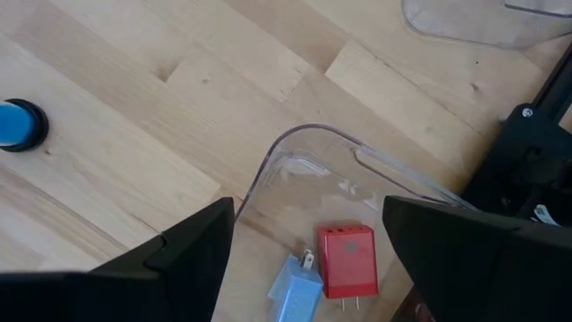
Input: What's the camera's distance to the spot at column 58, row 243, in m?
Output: 0.261
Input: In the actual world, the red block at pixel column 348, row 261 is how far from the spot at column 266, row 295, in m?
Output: 0.084
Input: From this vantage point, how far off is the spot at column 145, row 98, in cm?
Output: 27.0
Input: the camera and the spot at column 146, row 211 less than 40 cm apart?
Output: yep
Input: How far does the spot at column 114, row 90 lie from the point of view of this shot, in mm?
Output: 267
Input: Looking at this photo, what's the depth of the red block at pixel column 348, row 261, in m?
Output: 0.255
